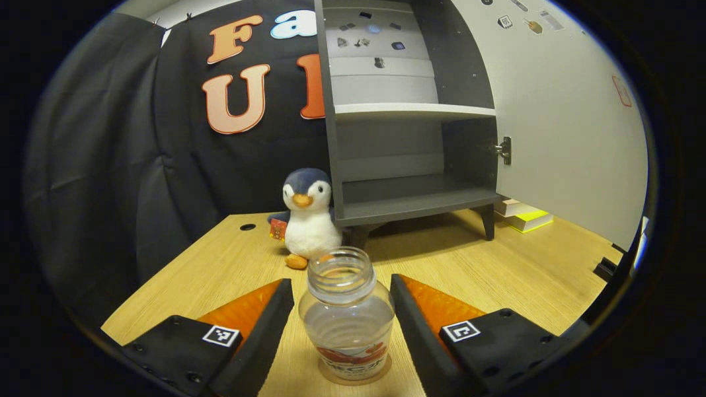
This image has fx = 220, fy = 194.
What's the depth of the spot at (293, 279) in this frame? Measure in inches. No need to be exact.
15 inches
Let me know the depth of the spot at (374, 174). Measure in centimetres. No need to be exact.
60 centimetres
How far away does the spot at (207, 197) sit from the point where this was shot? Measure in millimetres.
787 millimetres
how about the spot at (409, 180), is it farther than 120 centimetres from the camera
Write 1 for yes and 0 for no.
0
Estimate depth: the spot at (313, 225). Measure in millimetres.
398 millimetres
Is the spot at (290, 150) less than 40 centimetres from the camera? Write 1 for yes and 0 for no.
0
